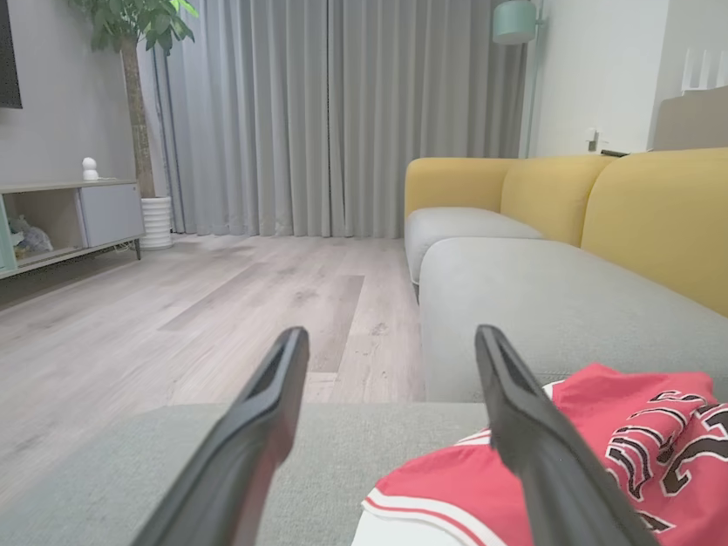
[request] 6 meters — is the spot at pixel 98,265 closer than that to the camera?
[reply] yes
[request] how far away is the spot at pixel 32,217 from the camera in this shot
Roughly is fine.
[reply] Estimated at 2.3 meters.
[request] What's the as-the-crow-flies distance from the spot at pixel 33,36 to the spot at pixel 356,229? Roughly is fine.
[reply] It's about 2.3 meters.
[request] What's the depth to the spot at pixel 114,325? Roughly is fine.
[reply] About 1.7 meters from the camera.
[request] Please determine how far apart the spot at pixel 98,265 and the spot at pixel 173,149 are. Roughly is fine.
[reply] ~1.4 meters
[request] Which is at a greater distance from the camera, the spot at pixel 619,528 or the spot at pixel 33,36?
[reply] The spot at pixel 33,36 is further away.
